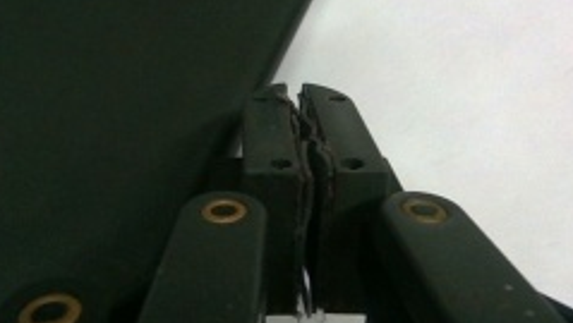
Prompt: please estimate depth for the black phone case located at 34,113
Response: That's 0.097 metres.

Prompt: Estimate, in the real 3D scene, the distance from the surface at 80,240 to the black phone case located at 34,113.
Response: Approximately 0.028 metres.

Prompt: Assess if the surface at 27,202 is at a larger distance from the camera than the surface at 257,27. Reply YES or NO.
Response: NO

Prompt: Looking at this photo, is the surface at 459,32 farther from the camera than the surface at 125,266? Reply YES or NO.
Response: YES

